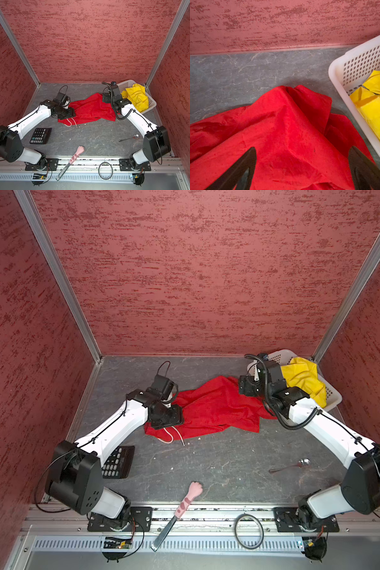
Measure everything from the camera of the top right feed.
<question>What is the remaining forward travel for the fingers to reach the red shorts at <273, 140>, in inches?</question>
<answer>4.3 inches.</answer>
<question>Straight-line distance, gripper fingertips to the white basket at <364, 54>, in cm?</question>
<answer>Distance is 26.9 centimeters.</answer>
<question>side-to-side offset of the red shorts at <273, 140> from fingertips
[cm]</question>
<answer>Looks like 5.9 centimeters to the left.</answer>
